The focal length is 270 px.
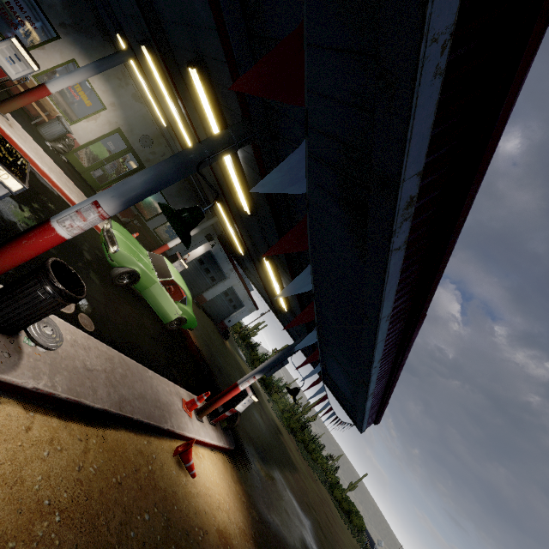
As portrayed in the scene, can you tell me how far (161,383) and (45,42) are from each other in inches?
474

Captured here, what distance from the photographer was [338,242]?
3.57 meters

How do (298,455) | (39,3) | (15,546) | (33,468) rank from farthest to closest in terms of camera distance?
(298,455)
(39,3)
(33,468)
(15,546)

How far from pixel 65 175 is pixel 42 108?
3.38m

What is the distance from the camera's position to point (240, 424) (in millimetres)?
12547

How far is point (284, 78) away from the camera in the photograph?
4.24ft

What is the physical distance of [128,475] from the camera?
4148 millimetres

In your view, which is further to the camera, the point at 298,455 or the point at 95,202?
the point at 298,455

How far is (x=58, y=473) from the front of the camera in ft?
10.4

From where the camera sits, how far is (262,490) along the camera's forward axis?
9852 millimetres

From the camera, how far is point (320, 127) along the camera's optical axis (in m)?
2.56

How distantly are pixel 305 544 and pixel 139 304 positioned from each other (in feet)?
37.3

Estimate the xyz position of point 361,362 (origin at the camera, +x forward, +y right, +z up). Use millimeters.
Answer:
(4598, 1458, -1473)

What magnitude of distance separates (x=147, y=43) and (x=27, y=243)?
6.09 meters

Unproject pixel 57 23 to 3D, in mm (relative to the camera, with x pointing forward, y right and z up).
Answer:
(9234, -7315, 8441)

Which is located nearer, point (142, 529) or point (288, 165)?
point (288, 165)

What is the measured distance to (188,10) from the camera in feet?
12.0

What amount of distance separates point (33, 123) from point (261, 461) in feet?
53.1

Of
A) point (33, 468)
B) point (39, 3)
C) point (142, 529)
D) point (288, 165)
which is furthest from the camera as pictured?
point (39, 3)

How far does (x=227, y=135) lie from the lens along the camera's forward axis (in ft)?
10.9

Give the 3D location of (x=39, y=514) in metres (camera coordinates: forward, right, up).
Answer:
(2.75, -2.35, -2.40)

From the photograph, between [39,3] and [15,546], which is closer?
[15,546]

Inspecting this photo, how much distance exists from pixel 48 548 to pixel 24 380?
1709 millimetres
